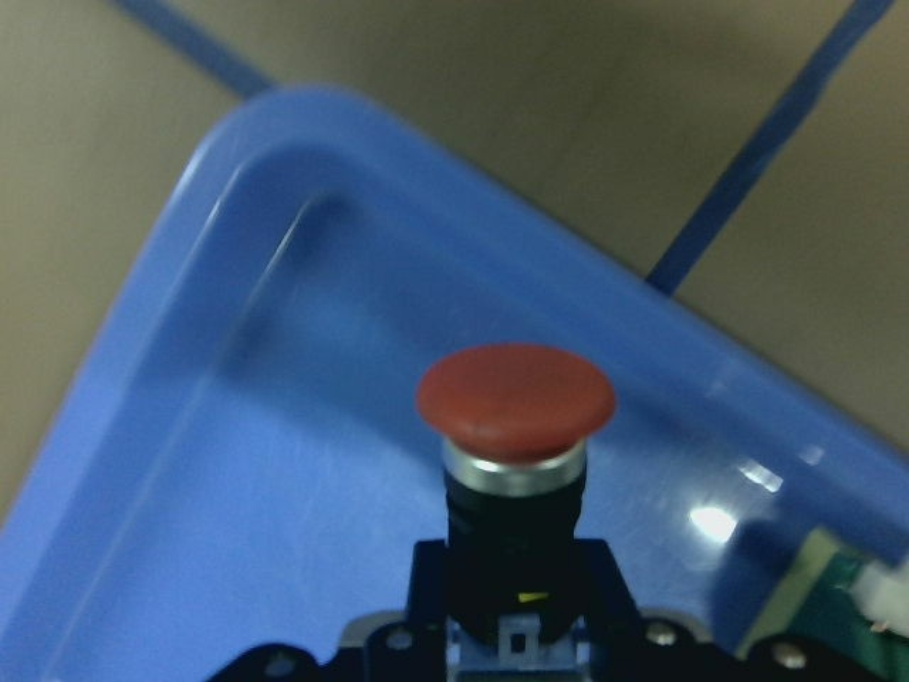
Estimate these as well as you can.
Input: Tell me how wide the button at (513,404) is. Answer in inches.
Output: Something like 1.5 in.
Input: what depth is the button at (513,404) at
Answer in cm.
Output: 11.8 cm, roughly.
